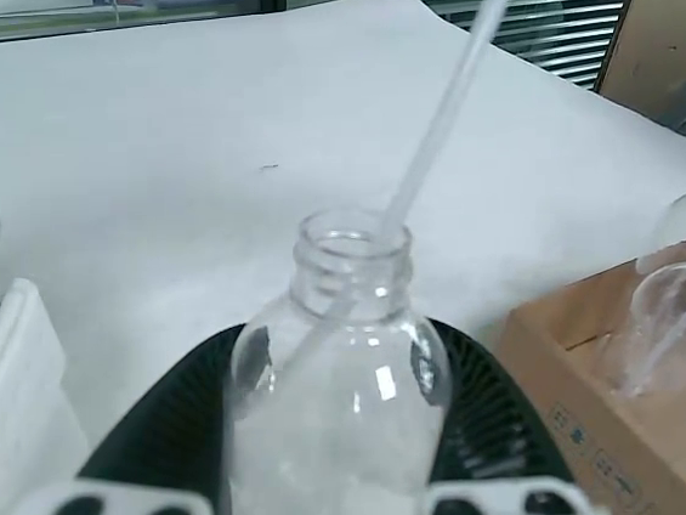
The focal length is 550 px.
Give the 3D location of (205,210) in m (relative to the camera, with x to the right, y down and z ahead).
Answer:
(-0.083, -0.028, 0.333)

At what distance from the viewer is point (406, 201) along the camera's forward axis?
1.139ft

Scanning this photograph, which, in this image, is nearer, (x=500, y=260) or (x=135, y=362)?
(x=135, y=362)

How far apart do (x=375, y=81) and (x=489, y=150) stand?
5.33 inches

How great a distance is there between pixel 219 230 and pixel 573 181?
24.5 cm

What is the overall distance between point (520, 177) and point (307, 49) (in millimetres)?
261

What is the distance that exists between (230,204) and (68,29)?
1.317 feet

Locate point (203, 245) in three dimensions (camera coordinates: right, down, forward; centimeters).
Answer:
(-7.8, -0.6, 30.9)

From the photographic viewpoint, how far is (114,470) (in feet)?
0.266

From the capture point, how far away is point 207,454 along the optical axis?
0.088 metres

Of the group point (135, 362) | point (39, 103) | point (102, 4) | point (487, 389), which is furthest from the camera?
point (102, 4)

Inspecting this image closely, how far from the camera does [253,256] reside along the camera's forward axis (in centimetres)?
30.7

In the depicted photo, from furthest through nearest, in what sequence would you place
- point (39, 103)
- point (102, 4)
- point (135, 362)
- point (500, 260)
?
1. point (102, 4)
2. point (39, 103)
3. point (500, 260)
4. point (135, 362)

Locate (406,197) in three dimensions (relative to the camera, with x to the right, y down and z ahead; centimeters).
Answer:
(4.0, -3.9, 34.9)

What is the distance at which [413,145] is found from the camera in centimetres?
40.9

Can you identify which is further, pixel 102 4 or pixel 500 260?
pixel 102 4

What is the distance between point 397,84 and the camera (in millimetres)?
484

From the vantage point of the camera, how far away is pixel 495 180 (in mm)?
379

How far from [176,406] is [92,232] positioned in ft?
0.799

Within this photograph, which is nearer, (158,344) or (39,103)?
(158,344)

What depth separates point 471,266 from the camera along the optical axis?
31.4 centimetres

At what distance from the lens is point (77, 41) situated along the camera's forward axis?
50.6 cm

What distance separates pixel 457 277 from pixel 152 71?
0.328 metres
